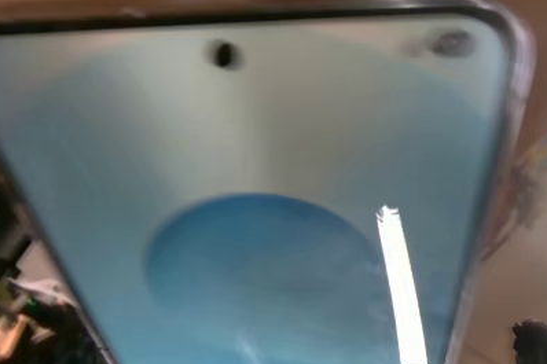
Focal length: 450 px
1. fingers -> the phone: lateral, vertical, depth?
1.0cm to the left, 4.6cm up, 0.5cm back.
